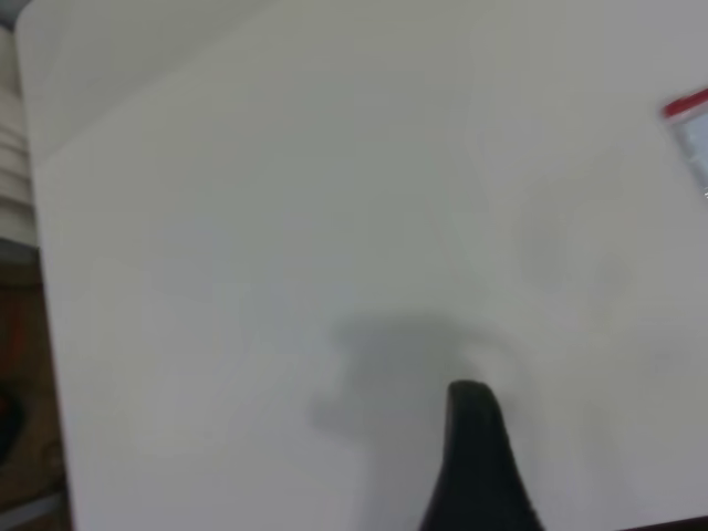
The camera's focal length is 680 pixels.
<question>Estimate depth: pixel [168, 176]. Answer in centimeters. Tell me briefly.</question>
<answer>Pixel [168, 176] sits 62.5 centimeters from the camera.</answer>
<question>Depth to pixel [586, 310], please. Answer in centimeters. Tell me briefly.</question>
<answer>Pixel [586, 310] is at a depth of 56.4 centimeters.</answer>
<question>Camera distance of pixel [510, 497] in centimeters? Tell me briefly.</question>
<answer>The range from the camera to pixel [510, 497] is 8.8 centimeters.</answer>
